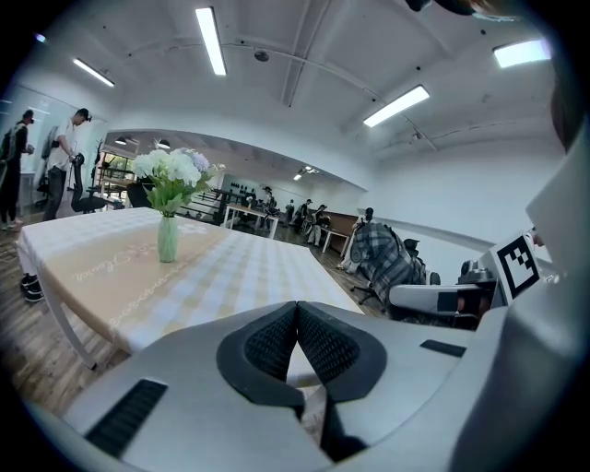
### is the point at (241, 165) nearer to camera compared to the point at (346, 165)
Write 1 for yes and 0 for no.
0

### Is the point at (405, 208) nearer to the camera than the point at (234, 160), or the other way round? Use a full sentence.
Measured from the camera, the closer of the point at (234, 160) and the point at (405, 208) is the point at (405, 208).

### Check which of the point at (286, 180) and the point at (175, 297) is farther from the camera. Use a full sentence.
Between the point at (286, 180) and the point at (175, 297), the greater distance from the camera belongs to the point at (286, 180).

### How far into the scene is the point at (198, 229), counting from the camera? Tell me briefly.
The point at (198, 229) is at a depth of 109 centimetres.

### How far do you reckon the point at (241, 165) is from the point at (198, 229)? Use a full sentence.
The real-world distance between the point at (241, 165) and the point at (198, 229) is approximately 657 centimetres.

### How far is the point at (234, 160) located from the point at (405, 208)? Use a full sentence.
The vector from the point at (234, 160) to the point at (405, 208) has a length of 762 centimetres.

